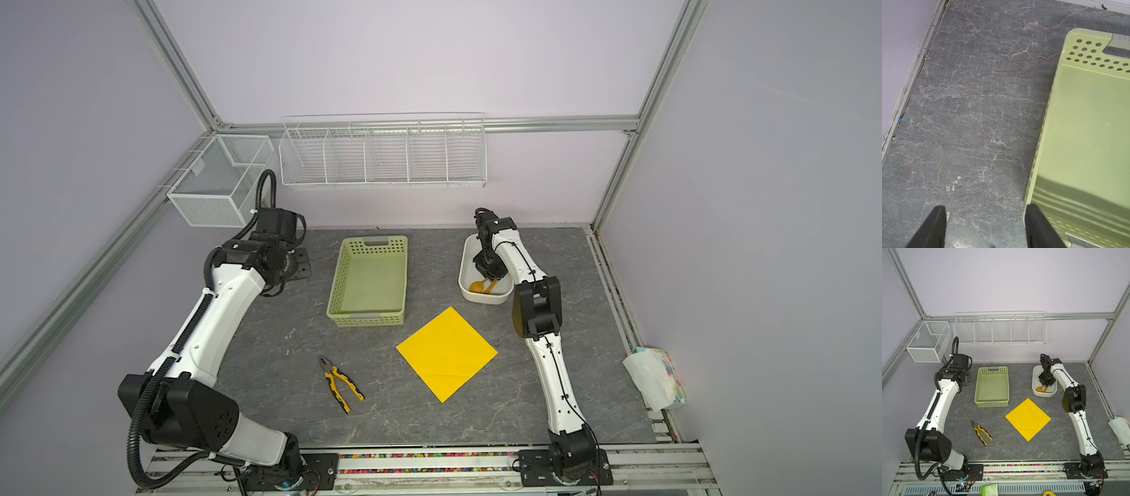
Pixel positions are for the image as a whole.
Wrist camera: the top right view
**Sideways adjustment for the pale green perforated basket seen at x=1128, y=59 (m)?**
Right by 0.248 m.

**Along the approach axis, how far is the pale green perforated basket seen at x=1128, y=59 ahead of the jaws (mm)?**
About 229 mm.

